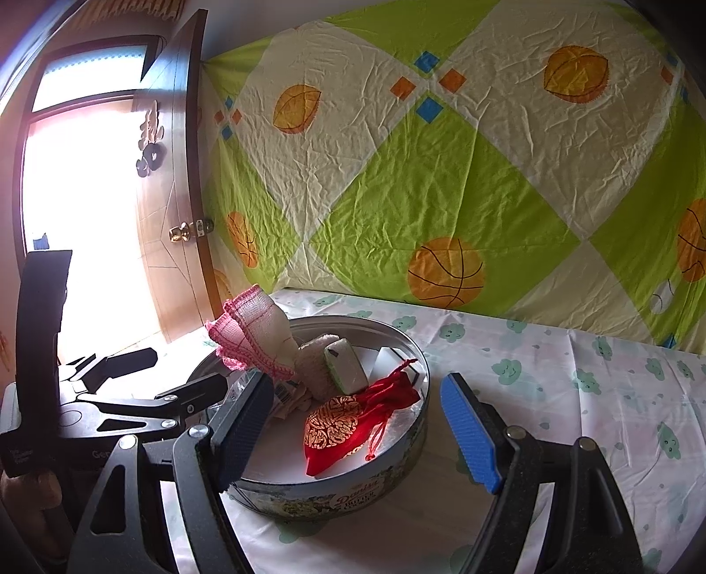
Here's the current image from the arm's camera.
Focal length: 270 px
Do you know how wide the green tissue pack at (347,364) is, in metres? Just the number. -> 0.03
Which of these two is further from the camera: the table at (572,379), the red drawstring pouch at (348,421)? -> table
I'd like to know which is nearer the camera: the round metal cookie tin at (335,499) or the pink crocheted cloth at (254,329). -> round metal cookie tin
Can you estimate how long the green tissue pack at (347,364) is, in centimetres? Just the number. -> 5
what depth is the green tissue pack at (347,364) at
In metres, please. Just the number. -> 0.24
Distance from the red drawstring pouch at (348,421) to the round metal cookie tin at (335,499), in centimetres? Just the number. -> 7
